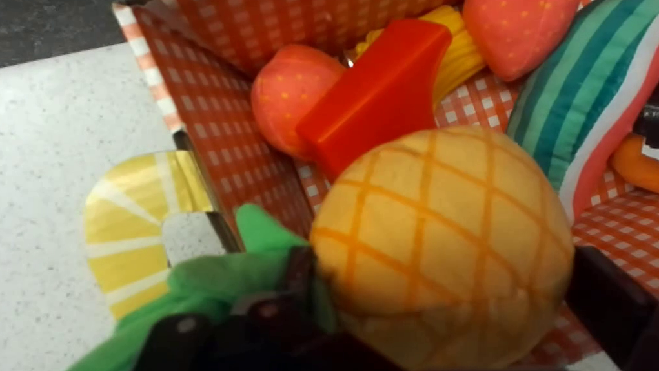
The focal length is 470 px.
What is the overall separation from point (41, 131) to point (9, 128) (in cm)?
1.6

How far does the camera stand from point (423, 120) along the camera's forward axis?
0.199 metres

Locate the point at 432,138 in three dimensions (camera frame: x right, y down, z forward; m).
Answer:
(0.032, -0.015, 0.148)

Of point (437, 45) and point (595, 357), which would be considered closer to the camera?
point (437, 45)

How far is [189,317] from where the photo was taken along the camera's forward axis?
0.359 feet

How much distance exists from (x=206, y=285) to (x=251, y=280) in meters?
0.013

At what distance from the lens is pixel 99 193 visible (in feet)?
0.502

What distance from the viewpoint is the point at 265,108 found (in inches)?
8.22

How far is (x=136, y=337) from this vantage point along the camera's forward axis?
12.0 centimetres

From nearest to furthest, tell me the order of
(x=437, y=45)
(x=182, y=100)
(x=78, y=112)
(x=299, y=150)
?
(x=182, y=100)
(x=437, y=45)
(x=299, y=150)
(x=78, y=112)

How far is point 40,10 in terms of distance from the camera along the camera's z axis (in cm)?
109.2

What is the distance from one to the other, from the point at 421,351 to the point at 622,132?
15.5 cm

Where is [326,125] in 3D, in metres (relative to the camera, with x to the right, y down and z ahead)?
(-0.001, -0.023, 0.182)

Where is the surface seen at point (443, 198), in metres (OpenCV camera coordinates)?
(0.033, 0.004, 0.134)

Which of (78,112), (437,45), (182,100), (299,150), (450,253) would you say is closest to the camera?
(450,253)

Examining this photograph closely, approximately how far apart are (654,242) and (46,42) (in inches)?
48.39

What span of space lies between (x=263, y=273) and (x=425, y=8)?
0.546ft

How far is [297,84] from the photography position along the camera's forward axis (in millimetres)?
206

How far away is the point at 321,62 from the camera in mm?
213

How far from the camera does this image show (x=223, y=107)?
0.649ft

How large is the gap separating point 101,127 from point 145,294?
5.39 inches

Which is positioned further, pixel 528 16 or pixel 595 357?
pixel 595 357

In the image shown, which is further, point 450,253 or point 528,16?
point 528,16
